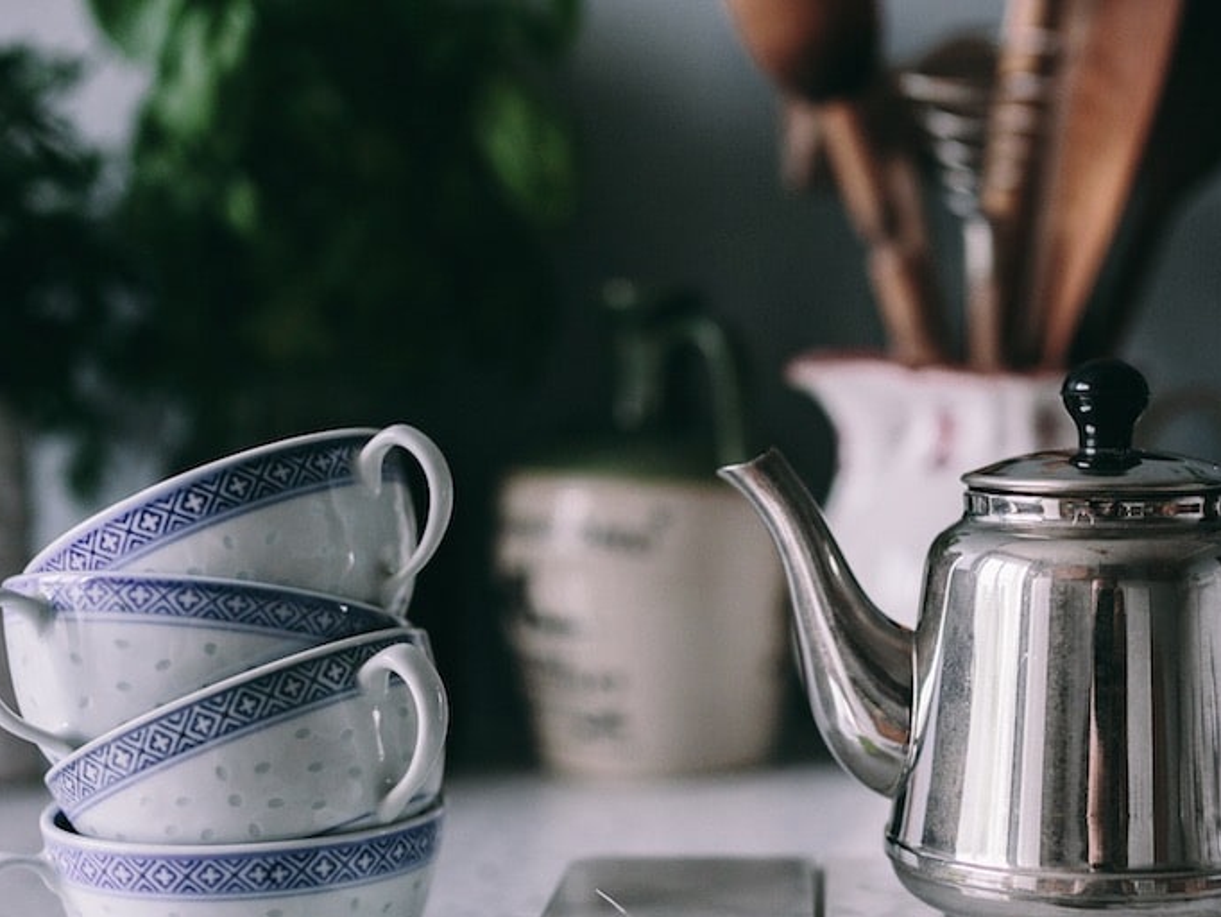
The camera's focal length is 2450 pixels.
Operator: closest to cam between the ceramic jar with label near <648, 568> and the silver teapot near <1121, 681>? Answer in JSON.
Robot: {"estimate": "silver teapot"}
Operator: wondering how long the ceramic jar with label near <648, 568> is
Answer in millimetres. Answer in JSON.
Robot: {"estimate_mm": 192}
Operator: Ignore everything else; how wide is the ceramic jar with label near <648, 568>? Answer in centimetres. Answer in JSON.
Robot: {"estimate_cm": 11.4}
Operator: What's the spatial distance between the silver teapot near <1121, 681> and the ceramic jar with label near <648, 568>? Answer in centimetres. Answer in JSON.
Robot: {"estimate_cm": 36.2}
